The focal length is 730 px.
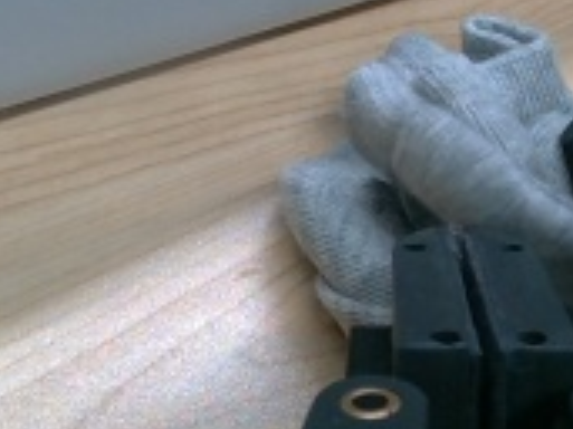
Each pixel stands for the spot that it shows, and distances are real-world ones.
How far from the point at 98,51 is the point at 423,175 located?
8.1cm

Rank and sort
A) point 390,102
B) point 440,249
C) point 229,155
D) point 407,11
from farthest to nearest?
point 407,11, point 229,155, point 390,102, point 440,249

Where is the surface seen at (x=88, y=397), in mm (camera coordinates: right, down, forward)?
(-30, 29, 118)

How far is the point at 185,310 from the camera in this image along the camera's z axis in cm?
13.1

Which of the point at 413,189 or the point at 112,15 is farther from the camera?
the point at 112,15

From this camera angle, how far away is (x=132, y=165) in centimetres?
14.9

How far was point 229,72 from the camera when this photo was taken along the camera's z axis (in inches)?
6.78

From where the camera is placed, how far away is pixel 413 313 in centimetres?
7.0

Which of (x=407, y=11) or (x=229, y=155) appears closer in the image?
(x=229, y=155)

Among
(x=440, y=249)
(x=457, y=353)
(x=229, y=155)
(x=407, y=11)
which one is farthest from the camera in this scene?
(x=407, y=11)

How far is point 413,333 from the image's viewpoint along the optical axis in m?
0.066

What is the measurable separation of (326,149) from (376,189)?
52 millimetres

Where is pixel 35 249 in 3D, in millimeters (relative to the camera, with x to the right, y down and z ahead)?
(-43, 6, 133)

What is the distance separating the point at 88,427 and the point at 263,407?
2.7 centimetres

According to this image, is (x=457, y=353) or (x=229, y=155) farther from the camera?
(x=229, y=155)

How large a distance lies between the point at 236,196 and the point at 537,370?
0.094 meters

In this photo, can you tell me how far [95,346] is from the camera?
4.86 inches

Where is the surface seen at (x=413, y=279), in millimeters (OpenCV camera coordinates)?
(14, 7, 77)

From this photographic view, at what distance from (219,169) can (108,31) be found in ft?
0.111

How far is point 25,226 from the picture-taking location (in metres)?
0.136

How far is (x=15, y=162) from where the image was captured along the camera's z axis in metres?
0.145

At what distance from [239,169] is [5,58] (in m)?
0.047

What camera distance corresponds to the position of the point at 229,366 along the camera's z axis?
0.125 meters
